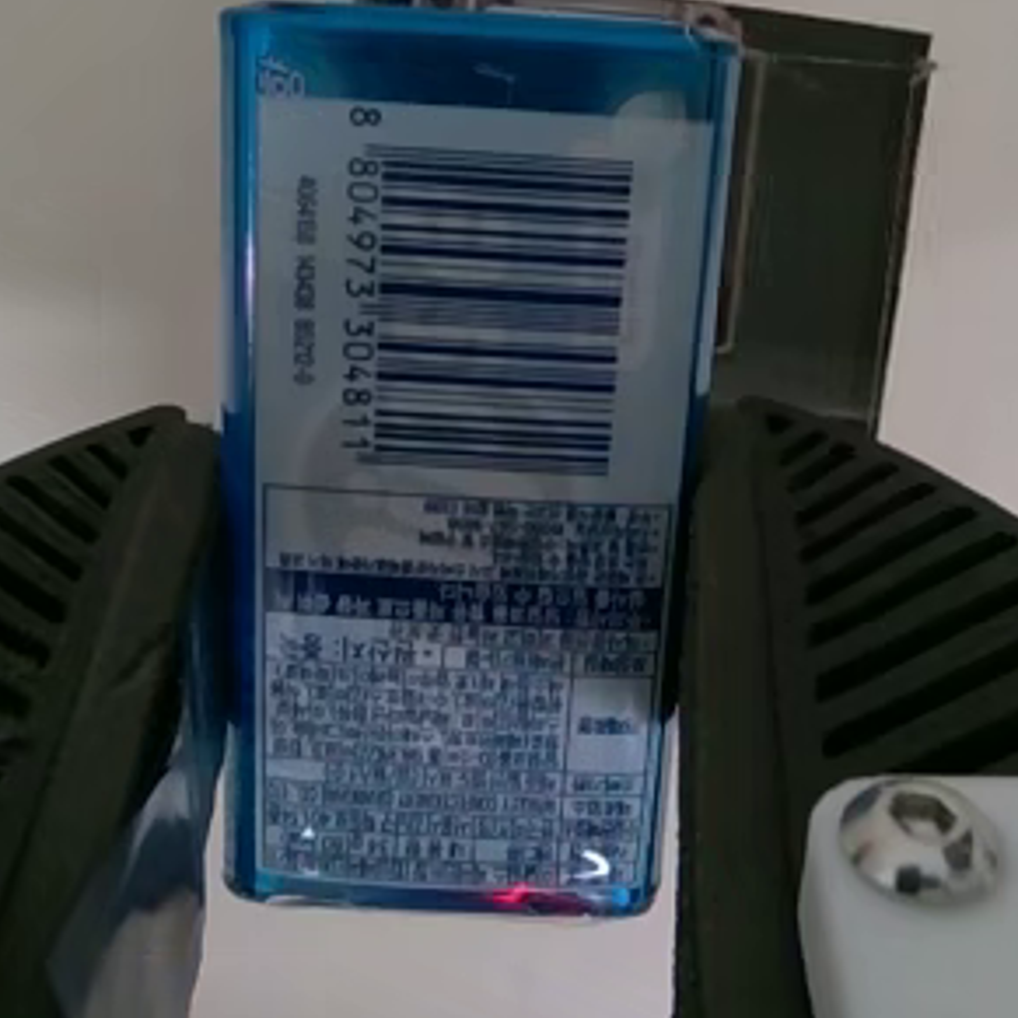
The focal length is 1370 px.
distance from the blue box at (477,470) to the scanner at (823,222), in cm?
7.1 cm.
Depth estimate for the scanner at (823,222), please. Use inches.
6.6 in.
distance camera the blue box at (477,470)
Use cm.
11.3 cm.
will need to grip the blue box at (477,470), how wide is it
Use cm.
3.8 cm.
